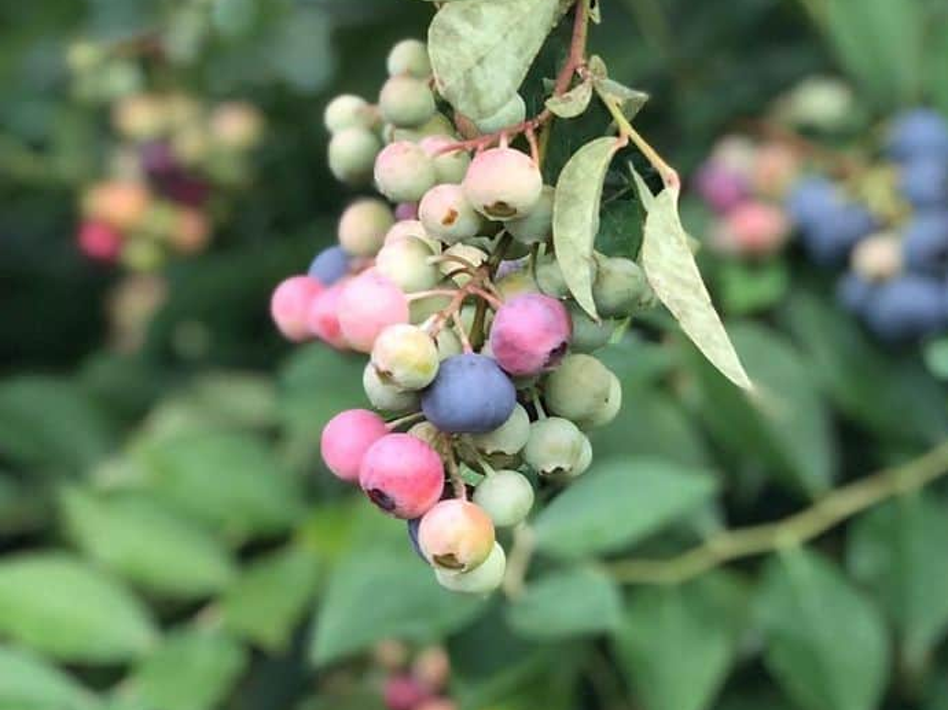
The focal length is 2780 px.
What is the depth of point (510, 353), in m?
0.387
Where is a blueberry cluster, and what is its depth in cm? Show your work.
Pixel: (452, 326)
Endpoints: (400, 46), (498, 584)
Apparent size = √((498 - 400)² + (584 - 46)²) = 547 px
Actual size ≈ 7.9 cm
Depth = focal length · actual size / apparent size = 2780 · 7.9 / 547 = 40.1 cm
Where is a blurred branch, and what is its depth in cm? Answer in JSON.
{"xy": [830, 508], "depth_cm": 66.3}
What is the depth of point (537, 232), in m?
0.400
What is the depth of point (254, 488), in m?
0.685
